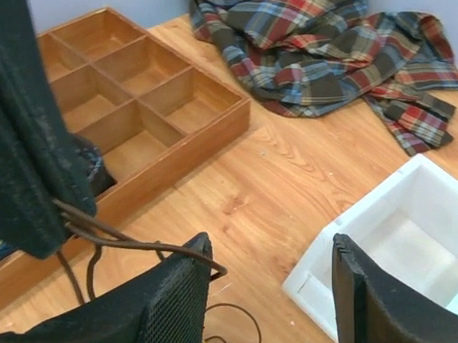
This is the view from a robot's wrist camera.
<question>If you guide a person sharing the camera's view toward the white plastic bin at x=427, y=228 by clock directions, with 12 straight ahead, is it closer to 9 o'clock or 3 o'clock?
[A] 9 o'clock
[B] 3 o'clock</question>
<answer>[B] 3 o'clock</answer>
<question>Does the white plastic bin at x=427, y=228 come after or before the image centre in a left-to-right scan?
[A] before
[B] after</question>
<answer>[B] after</answer>
